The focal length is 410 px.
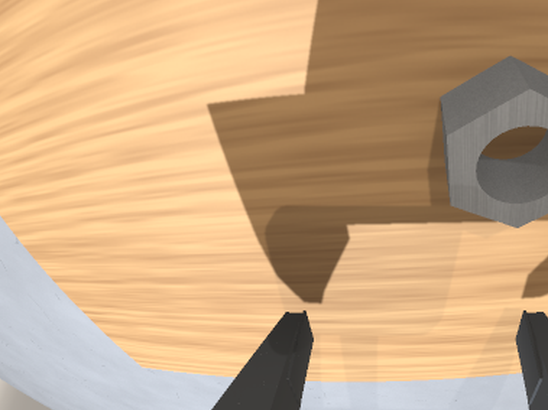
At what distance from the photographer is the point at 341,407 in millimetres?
229

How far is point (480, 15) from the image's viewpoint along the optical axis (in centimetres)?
6.8

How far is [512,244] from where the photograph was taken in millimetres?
107

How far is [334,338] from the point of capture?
166mm

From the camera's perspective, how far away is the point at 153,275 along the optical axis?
16.1cm

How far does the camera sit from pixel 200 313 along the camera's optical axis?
175mm

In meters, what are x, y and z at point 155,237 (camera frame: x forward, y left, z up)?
(0.143, 0.043, -0.011)

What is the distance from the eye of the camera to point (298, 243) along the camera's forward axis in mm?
128

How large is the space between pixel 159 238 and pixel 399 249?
8.3 cm

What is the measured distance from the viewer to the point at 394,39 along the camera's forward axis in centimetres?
7.8

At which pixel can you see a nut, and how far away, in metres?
[527, 173], 0.082 metres

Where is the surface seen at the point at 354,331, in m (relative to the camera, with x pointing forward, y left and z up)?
(0.159, -0.032, -0.052)
